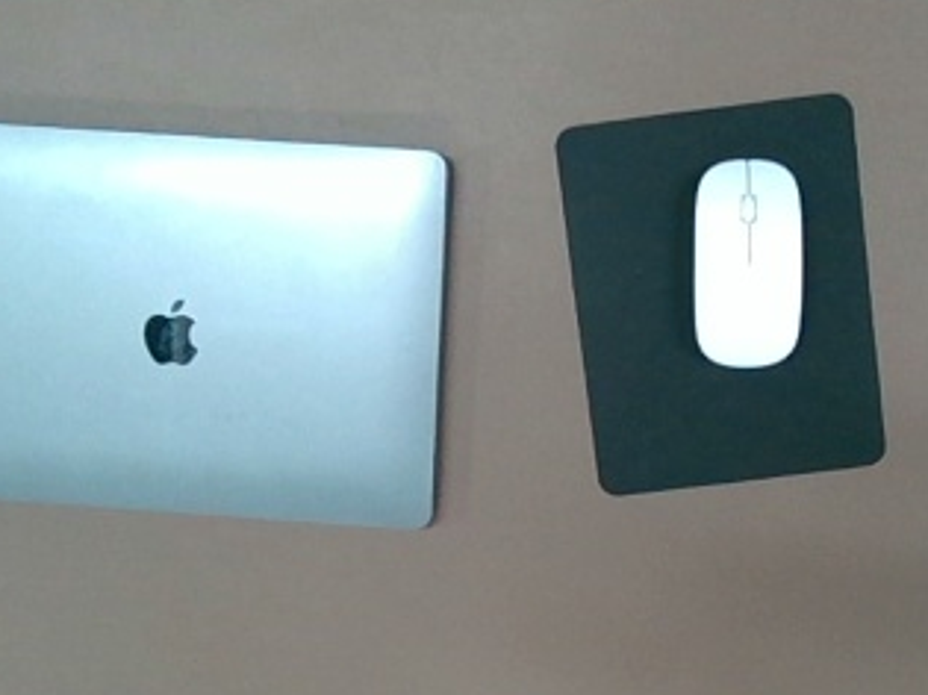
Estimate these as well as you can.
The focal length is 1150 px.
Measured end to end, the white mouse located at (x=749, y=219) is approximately 113 millimetres.
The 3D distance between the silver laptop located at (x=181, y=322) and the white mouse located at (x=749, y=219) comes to 321 millimetres.
